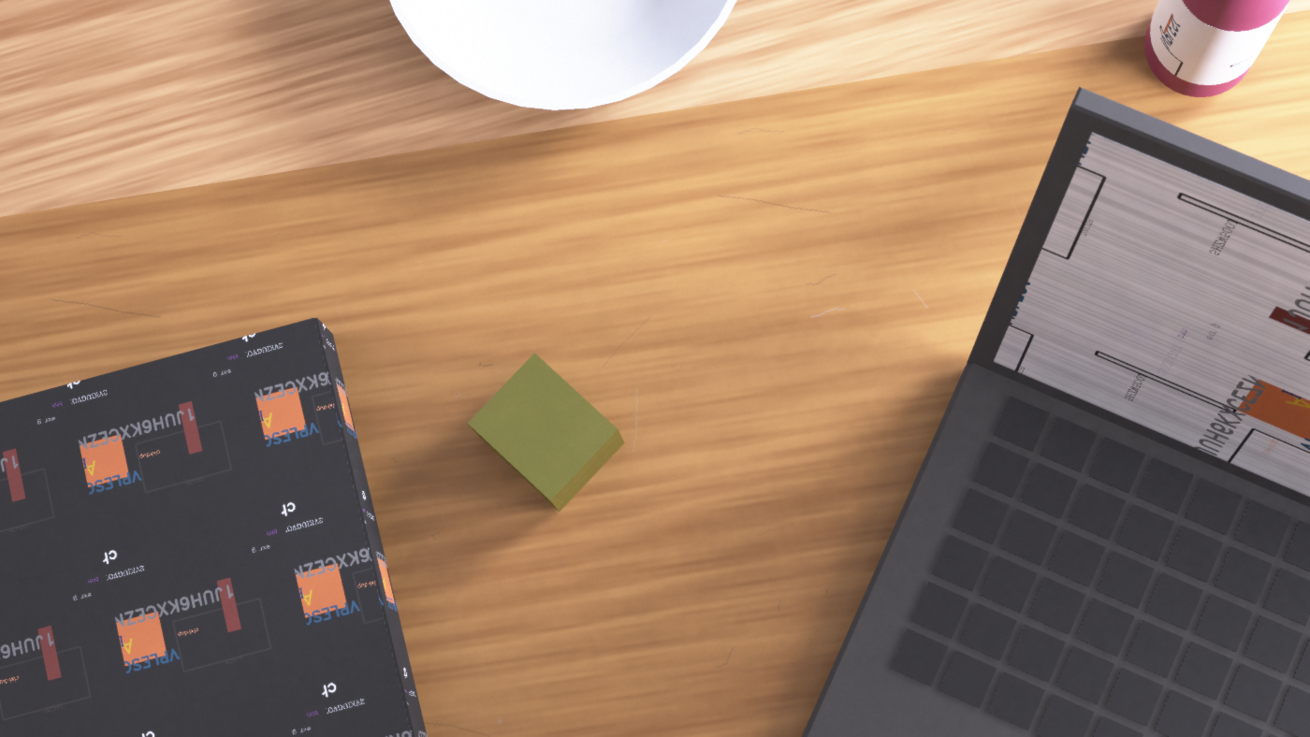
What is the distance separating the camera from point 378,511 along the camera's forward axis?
33.16 inches

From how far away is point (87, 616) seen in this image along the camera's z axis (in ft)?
2.661

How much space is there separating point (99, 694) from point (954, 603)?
0.314m

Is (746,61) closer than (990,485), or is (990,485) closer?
(990,485)

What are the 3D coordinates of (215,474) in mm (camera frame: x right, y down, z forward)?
(-163, 39, 819)

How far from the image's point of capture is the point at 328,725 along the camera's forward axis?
31.40 inches

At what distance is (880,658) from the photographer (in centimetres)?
80.7

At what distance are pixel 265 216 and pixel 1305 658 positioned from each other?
0.428m

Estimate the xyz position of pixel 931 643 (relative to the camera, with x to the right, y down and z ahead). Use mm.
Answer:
(101, 100, 806)

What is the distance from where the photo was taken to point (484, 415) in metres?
0.816

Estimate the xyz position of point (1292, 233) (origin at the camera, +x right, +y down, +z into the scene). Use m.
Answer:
(0.192, -0.041, 0.664)

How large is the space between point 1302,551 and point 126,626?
43.1cm

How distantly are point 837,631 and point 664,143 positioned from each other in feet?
0.661

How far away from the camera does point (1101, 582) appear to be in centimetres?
80.6

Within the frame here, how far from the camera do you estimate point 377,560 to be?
2.684 ft

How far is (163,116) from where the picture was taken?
88.0 cm

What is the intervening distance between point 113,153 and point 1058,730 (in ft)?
1.409

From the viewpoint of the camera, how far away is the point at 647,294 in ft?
2.796

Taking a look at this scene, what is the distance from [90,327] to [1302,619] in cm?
47.3
